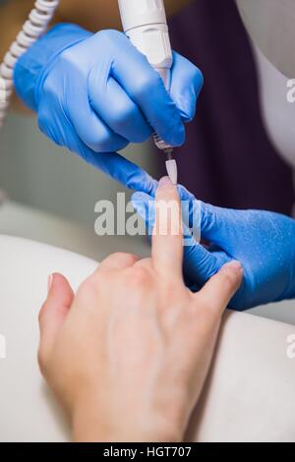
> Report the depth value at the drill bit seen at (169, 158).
approx. 49.1 cm
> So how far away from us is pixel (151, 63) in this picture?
approx. 48.1 cm
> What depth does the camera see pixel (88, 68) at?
approx. 49.1 cm
